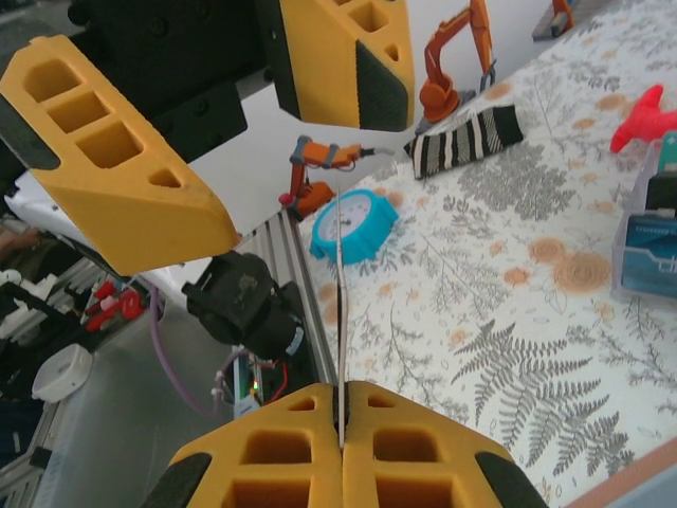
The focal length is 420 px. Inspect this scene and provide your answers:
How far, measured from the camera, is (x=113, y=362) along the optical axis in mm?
751

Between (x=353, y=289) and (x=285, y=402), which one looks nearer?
(x=285, y=402)

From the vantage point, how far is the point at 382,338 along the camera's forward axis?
0.446m

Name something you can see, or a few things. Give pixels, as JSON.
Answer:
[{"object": "thin credit card", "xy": [340, 307]}]

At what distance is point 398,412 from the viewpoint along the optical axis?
76 mm

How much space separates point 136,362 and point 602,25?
88.7 centimetres

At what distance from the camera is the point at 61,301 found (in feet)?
3.686

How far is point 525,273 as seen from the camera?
399 millimetres

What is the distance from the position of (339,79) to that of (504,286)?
323mm

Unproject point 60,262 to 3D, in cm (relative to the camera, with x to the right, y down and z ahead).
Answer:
(-88.3, 3.1, 130.8)

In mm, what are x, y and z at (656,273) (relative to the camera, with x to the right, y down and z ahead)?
(235, 15, 307)

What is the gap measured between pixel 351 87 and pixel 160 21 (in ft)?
0.213

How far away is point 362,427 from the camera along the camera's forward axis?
0.233ft

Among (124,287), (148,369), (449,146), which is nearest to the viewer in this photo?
(449,146)

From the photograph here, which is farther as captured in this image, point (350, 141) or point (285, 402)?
point (350, 141)

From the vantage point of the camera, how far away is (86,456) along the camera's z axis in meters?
0.609

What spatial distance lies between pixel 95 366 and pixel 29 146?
831mm

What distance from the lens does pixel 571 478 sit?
27.7cm
